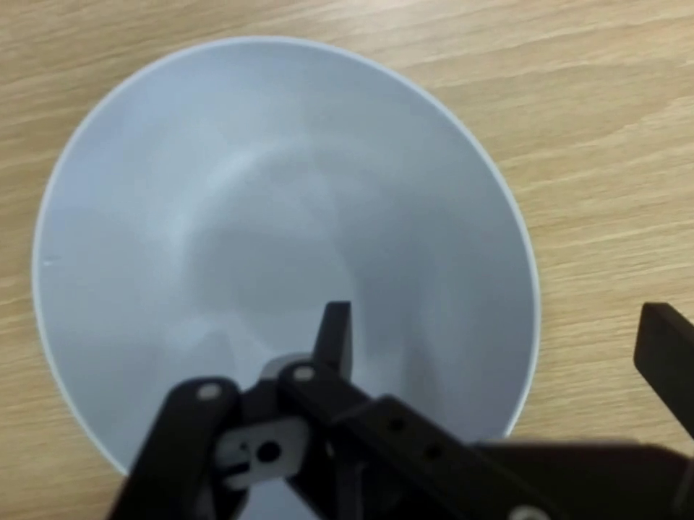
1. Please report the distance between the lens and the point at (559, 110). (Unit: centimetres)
20.5cm
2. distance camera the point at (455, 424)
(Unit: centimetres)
19.1cm
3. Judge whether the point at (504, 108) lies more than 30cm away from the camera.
no
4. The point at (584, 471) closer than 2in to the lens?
no
